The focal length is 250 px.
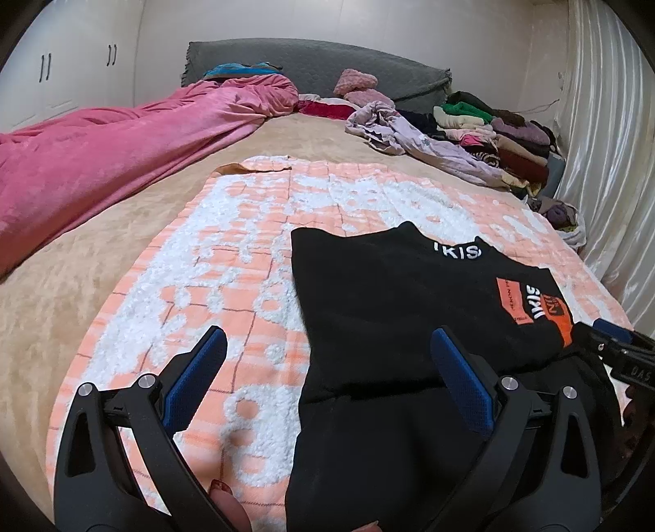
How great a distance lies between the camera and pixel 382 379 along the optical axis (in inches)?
5.76

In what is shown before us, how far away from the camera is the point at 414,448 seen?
12.2 cm

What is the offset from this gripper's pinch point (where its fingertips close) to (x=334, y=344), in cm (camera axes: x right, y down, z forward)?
(0.5, 2.4, 3.9)

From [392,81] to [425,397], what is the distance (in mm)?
2059

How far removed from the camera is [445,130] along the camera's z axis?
1505 mm

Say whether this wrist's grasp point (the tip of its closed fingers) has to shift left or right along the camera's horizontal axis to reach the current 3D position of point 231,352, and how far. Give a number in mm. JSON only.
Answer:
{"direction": "left", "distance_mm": 72}

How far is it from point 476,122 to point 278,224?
1.73 metres

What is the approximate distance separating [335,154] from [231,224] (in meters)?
0.46

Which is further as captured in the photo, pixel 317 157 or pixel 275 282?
pixel 317 157

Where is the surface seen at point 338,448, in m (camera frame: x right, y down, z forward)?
(0.006, 0.110, 0.118)

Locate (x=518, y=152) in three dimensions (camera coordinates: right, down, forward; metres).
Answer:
(1.341, -0.762, 1.268)

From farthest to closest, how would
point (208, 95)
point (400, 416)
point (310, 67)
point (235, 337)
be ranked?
point (310, 67) > point (208, 95) > point (235, 337) > point (400, 416)

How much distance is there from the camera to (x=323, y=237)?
0.792 feet

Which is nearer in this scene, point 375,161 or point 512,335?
point 512,335

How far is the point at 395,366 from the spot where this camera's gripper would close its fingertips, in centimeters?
6.2

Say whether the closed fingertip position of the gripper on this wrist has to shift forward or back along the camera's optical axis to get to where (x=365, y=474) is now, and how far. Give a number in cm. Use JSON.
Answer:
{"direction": "back", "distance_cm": 2.5}

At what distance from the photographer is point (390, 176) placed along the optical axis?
535mm

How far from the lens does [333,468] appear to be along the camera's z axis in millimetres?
107

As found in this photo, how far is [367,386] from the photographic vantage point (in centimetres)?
14.6

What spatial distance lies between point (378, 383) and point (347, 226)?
0.747 feet

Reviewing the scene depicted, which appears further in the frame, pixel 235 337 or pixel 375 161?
pixel 375 161

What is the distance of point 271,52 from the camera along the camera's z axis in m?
1.40

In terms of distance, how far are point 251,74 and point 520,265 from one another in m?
1.82

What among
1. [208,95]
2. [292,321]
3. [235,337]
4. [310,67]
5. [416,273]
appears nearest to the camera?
[235,337]

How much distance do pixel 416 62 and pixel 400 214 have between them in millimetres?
2016

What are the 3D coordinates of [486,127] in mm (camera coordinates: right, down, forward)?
(1113, -935, 1315)

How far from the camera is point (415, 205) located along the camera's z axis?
0.44m
